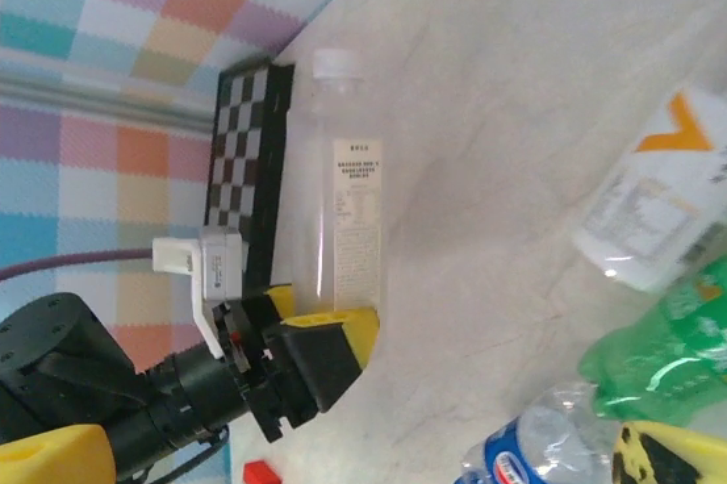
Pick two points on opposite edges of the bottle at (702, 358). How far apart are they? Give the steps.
Real span ~ 5.7 cm
Edges: (668, 292), (723, 398)
Span in the image = sqrt((723 - 668)**2 + (398 - 292)**2) = 119 px
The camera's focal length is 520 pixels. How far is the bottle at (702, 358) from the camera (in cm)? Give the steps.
Depth = focal length * real span / span in the image = 520 * 5.7 / 119 = 24.9 cm
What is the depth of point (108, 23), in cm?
69.7
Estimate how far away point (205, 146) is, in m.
0.988
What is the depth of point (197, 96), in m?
0.907
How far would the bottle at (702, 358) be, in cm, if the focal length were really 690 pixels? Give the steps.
Depth = focal length * real span / span in the image = 690 * 5.7 / 119 = 33.1 cm
